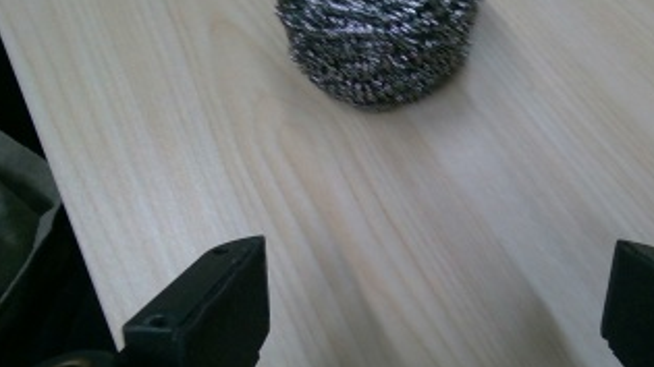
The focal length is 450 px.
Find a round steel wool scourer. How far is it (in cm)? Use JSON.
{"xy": [378, 32], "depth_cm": 11.1}
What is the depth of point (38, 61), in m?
0.16
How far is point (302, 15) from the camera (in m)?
0.12
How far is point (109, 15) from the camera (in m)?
0.16
